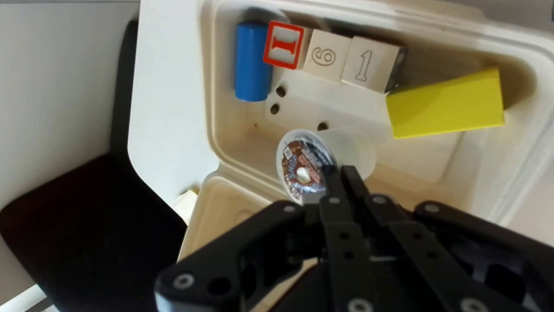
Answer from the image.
The breadth of the yellow block at 447,104 is about 3.0 centimetres.
In this photo, of the printed brown foil lid at 298,164 and the blue cylinder at 252,63, the one closer to the camera is the printed brown foil lid.
The printed brown foil lid at 298,164 and the blue cylinder at 252,63 sit about 12.6 centimetres from each other.
